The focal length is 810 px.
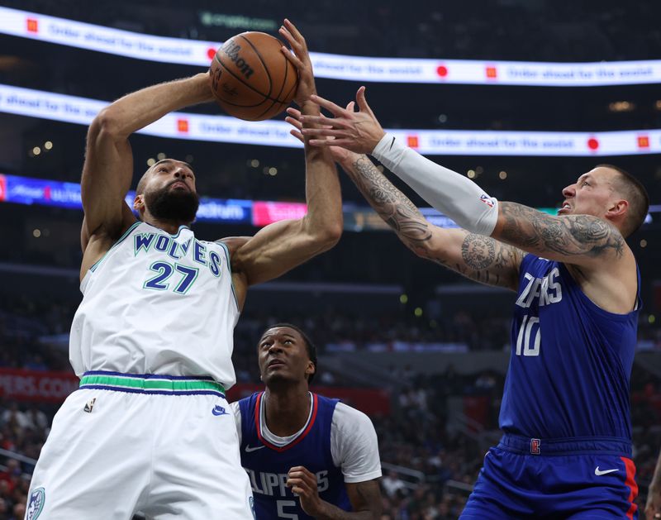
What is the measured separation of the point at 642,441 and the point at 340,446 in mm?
14674

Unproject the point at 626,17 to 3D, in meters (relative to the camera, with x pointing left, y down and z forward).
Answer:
(-11.80, -9.64, 32.28)

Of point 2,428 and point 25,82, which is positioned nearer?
point 2,428

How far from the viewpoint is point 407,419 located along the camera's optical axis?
19.5m

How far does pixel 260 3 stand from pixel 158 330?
1154 inches

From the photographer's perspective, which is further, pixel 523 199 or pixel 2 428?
pixel 523 199

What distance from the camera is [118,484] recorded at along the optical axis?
2.97 m

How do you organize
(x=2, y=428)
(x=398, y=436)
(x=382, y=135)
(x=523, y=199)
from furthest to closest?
(x=523, y=199), (x=398, y=436), (x=2, y=428), (x=382, y=135)

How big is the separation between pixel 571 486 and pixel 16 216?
87.2ft

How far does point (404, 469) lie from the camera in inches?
578

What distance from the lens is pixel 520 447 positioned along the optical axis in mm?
3408

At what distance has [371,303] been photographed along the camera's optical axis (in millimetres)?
31141

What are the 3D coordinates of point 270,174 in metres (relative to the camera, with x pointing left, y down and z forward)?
(2.28, -3.28, 30.89)

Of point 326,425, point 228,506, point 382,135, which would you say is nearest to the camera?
point 228,506

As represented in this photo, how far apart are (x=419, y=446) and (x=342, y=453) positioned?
1382 centimetres

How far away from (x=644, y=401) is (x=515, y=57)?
49.7 ft

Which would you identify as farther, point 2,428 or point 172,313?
point 2,428

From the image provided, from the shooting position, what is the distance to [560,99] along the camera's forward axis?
30.2 metres

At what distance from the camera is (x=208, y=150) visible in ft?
94.6

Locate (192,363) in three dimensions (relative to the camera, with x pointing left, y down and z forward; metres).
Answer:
(0.55, 0.41, 3.23)

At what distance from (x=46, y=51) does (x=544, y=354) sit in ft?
86.7

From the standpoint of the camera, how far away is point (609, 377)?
3396 millimetres

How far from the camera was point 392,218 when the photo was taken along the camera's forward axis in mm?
3986
